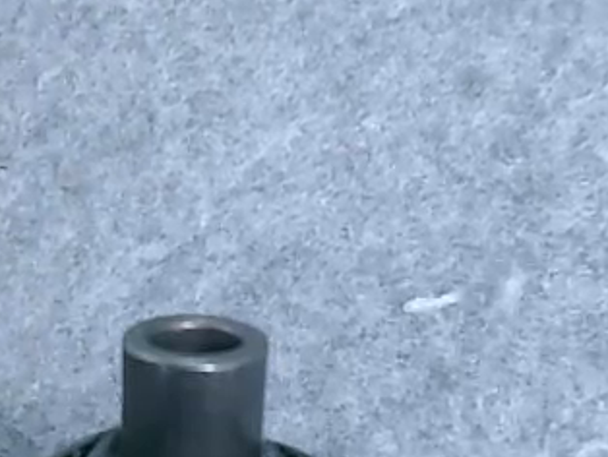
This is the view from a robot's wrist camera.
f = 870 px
> How far is the upright dark sleeve seen at (192, 411) from me, looking through this camera (meters)? A rough figure will do.
0.11 metres
> Checking: how far is the point at (140, 246) from my camera right now (meters)? A rough figure will do.
0.23 metres
> Depth estimate for the point at (351, 101), please. Use meters. A rough figure will do.
0.23 metres
> Along the viewing direction, how far away is the point at (60, 6) (meters)? A rough figure will do.
0.26 metres
